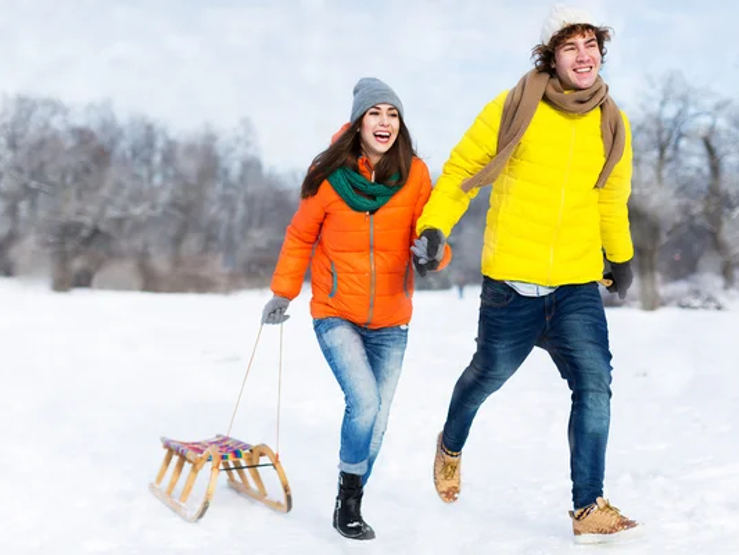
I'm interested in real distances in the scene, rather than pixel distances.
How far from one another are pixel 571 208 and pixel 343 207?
38.1 inches

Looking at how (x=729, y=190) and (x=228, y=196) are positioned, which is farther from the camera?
(x=228, y=196)

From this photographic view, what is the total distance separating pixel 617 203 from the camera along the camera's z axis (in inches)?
135

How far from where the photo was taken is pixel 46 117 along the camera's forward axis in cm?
3725

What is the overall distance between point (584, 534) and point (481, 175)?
1483mm

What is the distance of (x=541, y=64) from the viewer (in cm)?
338

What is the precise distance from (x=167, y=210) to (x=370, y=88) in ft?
114

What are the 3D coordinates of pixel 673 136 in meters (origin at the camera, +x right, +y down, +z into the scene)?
(9.60, -4.45, 25.77)

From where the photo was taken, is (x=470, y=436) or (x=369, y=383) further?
(x=470, y=436)

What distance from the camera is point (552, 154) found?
325 centimetres

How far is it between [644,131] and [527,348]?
2415 centimetres

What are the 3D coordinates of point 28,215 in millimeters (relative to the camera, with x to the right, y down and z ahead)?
(-14055, -2543, 33987)

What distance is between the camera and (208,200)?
39365mm

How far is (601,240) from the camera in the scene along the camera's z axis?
3.54 meters

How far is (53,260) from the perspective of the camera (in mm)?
30437

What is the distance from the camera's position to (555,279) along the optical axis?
3339mm

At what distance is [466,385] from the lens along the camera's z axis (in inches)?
145

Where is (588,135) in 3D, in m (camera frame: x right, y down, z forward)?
(0.87, -0.57, 3.26)

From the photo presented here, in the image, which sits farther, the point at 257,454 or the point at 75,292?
the point at 75,292

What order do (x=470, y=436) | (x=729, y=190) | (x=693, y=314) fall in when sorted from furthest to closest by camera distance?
(x=729, y=190) → (x=693, y=314) → (x=470, y=436)

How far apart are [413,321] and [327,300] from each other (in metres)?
14.2

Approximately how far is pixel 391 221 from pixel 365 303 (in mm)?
378

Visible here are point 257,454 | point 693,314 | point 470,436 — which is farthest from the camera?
point 693,314
